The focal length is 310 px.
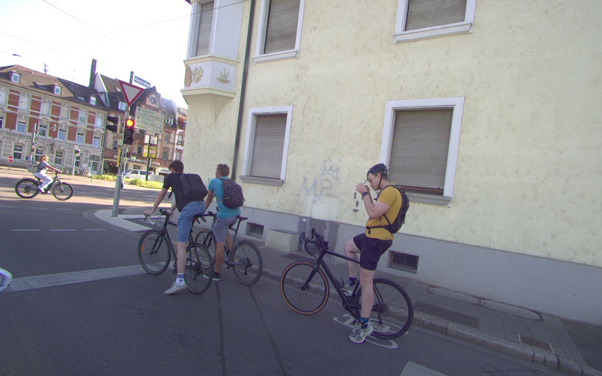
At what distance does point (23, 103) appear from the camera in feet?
147

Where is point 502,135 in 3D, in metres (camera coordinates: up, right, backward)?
(1.08, 3.68, -5.70)

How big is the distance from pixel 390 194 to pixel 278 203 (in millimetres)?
5032

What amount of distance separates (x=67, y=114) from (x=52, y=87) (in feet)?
13.3

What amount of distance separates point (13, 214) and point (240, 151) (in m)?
6.26

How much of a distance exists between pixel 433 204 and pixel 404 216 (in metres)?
3.02

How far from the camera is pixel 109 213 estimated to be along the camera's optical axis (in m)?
10.8

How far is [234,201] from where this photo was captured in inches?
195

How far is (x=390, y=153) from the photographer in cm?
687

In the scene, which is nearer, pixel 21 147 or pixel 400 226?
pixel 400 226

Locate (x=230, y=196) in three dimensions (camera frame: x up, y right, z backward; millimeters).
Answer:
(-10, -1152, -4974)

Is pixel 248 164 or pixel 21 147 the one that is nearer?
pixel 248 164

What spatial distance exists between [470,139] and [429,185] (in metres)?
1.13

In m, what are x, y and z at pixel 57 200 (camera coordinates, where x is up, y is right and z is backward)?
(-0.14, -9.79, -12.37)

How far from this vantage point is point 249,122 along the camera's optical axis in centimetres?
885

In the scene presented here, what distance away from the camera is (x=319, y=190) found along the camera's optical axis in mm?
7596

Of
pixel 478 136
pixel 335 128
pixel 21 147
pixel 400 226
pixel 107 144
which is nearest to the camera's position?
pixel 400 226

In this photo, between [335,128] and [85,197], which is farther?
[85,197]

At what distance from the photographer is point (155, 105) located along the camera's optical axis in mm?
61185

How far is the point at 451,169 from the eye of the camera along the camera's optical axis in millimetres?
6092

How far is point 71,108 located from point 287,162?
188 feet

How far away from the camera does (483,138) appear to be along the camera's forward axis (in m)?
5.85

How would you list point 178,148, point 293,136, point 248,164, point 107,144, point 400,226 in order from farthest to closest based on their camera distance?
1. point 178,148
2. point 107,144
3. point 248,164
4. point 293,136
5. point 400,226
